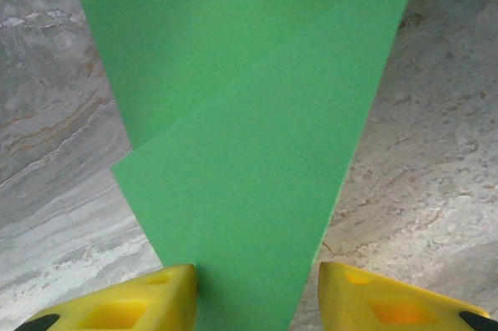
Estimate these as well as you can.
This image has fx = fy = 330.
1. how far from the green sheet at (243, 61) are the gripper tips right now
Answer in m. Format: JSON
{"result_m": 0.066}
